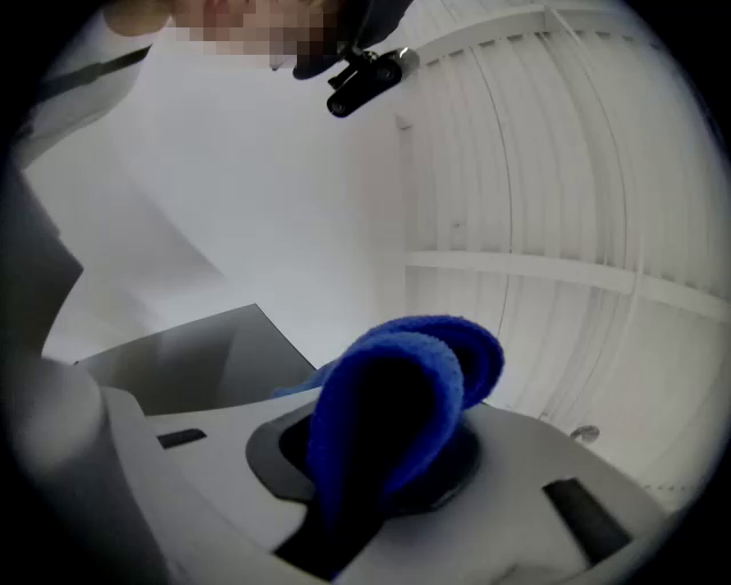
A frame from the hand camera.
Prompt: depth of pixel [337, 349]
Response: Estimated at 103.2 cm.

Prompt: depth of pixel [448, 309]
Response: Estimated at 132.0 cm.

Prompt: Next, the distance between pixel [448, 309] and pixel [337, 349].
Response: Just about 91.5 cm.

